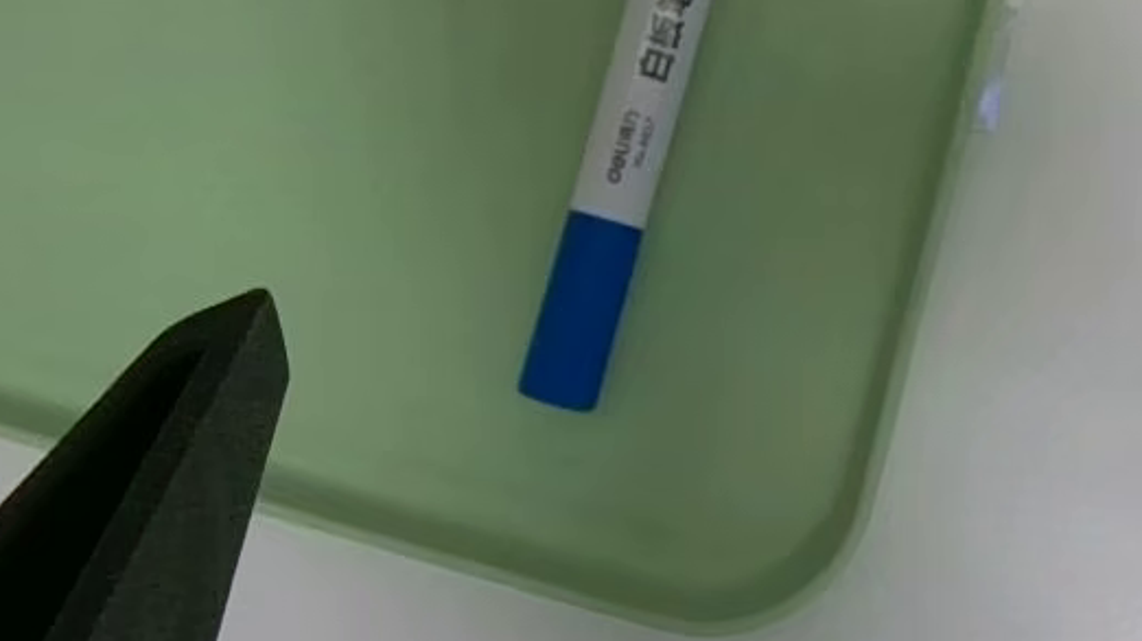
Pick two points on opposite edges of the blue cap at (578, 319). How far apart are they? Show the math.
True size ≈ 3.8 cm
Edges: (554, 406), (608, 218)
Size in pixels = √((608 − 554)² + (406 − 218)²) = 196 px
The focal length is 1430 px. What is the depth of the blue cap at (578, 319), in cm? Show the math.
Distance from the camera = focal length × true size / size in pixels = 1430 × 3.8 / 196 = 27.7 cm
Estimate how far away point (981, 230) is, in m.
0.280
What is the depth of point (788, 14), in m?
0.283
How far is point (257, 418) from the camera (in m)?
0.115
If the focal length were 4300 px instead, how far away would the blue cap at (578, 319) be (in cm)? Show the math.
Distance from the camera = focal length × true size / size in pixels = 4300 × 3.8 / 196 = 83.4 cm
